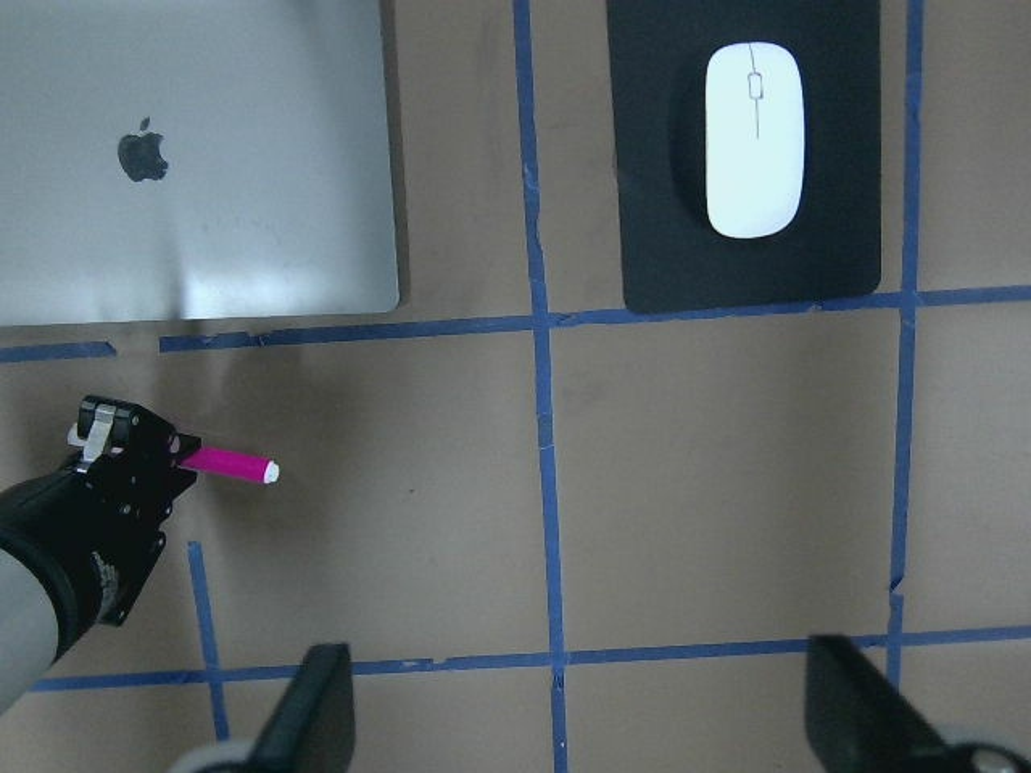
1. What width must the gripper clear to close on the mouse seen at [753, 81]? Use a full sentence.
A gripper closing on the mouse seen at [753, 81] needs an opening of about 5.9 cm.
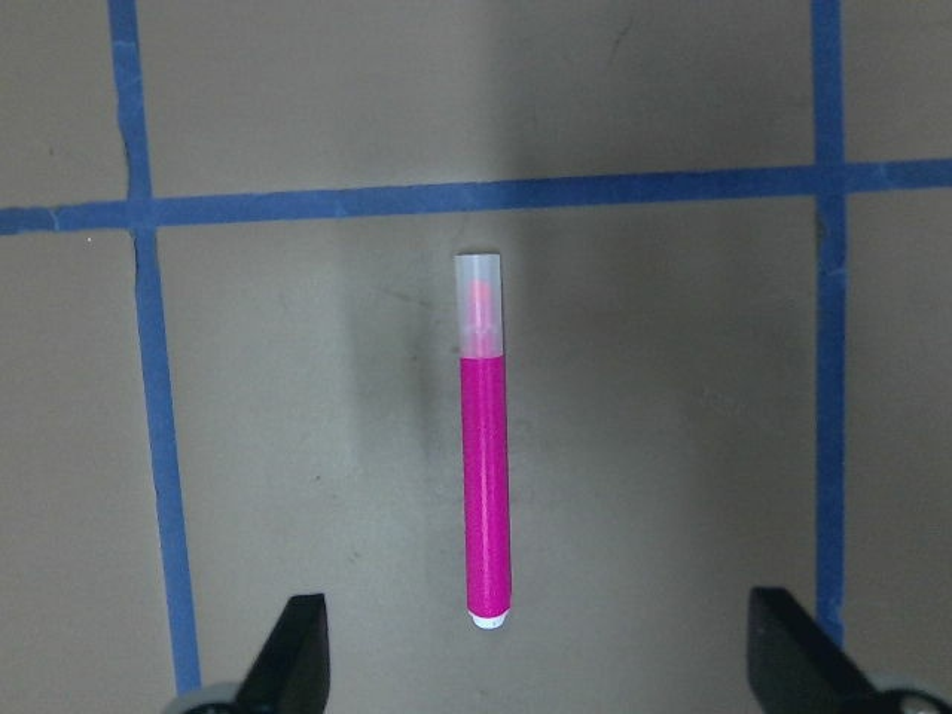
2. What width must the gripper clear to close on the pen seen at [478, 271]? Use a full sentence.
A gripper closing on the pen seen at [478, 271] needs an opening of about 1.4 cm.
